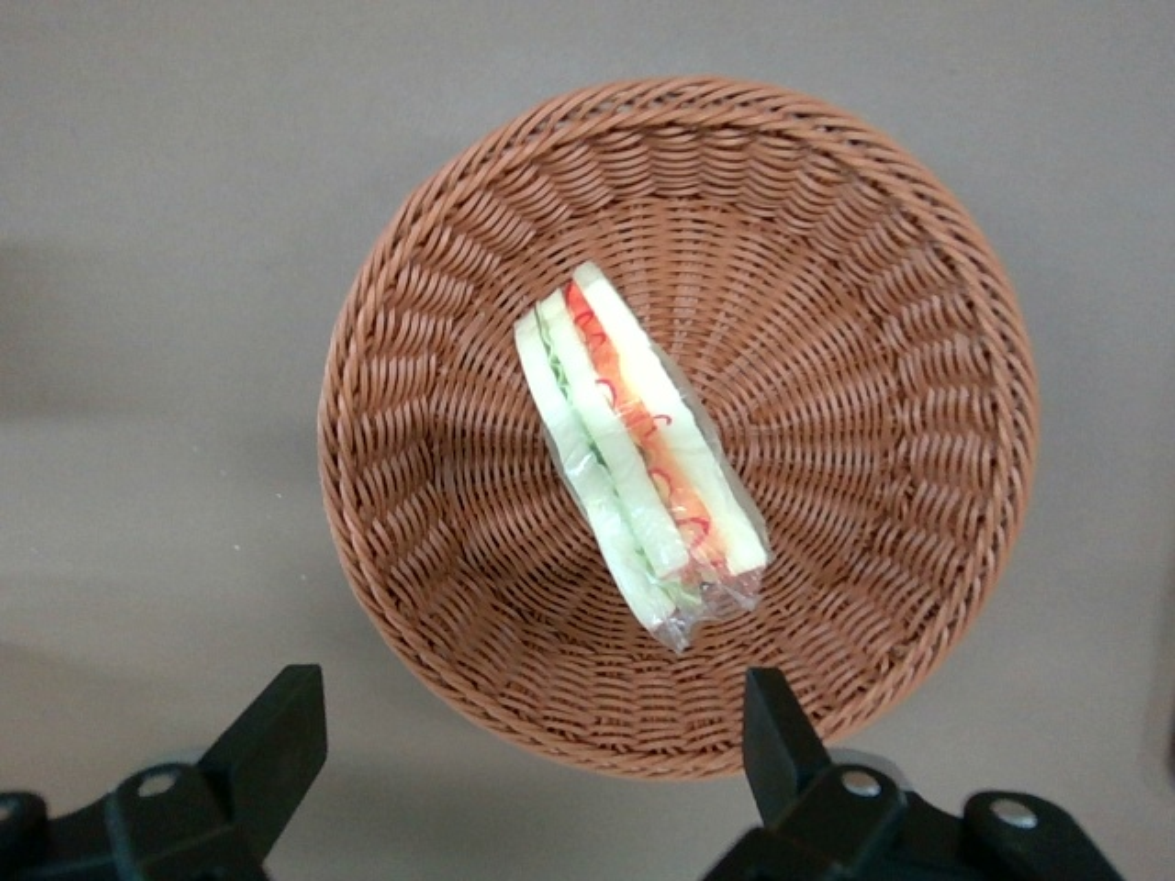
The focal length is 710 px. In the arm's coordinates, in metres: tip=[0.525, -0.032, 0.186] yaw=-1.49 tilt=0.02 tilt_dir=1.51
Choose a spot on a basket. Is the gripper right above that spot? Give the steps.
Basket: at (882, 278)
Where the gripper would land: (571, 503)
Gap right in the image ≈ 0.134 m
Gap up in the image ≈ 0.099 m
Image right, in the arm's axes = (cos(yaw), sin(yaw)) = (cos(-1.49), sin(-1.49)) = (0.081, -0.997)
Image up, in the arm's axes = (-sin(yaw), cos(yaw)) = (0.997, 0.081)
Move = gap right × image right + gap up × image up = 0.134 × (0.081, -0.997) + 0.099 × (0.997, 0.081) = (0.110, -0.126) m
Target = tip + move = (0.525, -0.032) + (0.110, -0.126) = (0.635, -0.158) m
Distance to move = √(0.110² + (-0.126)²) = 0.167 m
Lined up (within 0.02 m)? 0.167 ≥ 0.02, so no
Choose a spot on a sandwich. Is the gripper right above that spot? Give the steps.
Sandwich: at (637, 452)
Where the gripper would land: (571, 503)
Gap right in the image ≈ 0.027 m
Gap up in the image ≈ 0.037 m
Image right, in the arm's axes = (cos(yaw), sin(yaw)) = (cos(-1.49), sin(-1.49)) = (0.081, -0.997)
Image up, in the arm's axes = (-sin(yaw), cos(yaw)) = (0.997, 0.081)
Move = gap right × image right + gap up × image up = 0.027 × (0.081, -0.997) + 0.037 × (0.997, 0.081) = (0.039, -0.024) m
Target = tip + move = (0.525, -0.032) + (0.039, -0.024) = (0.564, -0.056) m
Distance to move = √(0.039² + (-0.024)²) = 0.046 m
Lined up (within 0.02 m)? 0.046 ≥ 0.02, so no
